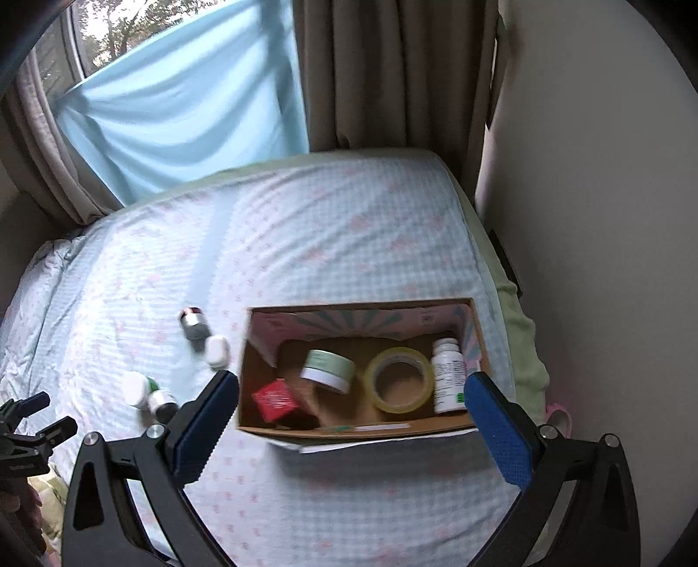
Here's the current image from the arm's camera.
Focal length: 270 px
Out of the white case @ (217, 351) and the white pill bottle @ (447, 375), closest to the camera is the white pill bottle.
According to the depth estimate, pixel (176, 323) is 17.9 inches from the camera.
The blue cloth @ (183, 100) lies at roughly 24.4 inches from the camera.
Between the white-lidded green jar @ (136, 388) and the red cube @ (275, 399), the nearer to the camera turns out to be the red cube.
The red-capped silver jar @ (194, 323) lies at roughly 16.1 inches from the camera.
